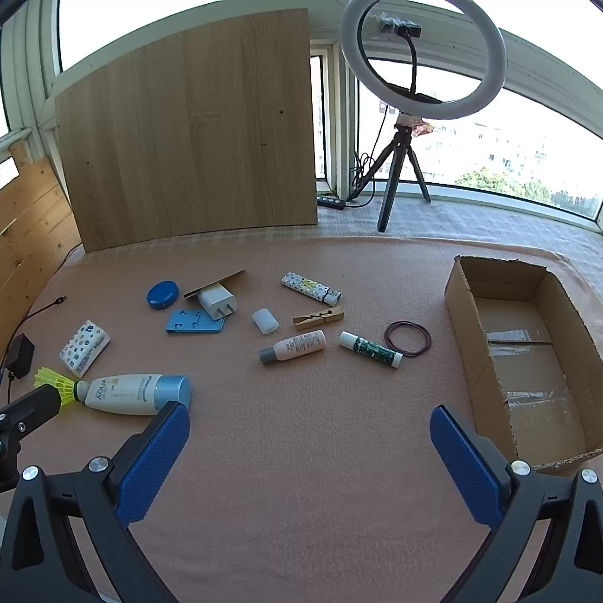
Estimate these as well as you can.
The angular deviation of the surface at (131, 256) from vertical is 90°.
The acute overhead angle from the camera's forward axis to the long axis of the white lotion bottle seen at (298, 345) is 77°.
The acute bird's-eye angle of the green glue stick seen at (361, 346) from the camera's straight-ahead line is 54°.
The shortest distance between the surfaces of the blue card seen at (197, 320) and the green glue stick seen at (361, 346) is 14 centimetres.
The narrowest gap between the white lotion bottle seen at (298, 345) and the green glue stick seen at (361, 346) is 2 centimetres.
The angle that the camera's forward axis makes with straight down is 45°.
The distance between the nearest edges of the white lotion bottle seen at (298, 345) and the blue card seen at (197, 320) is 7 centimetres.
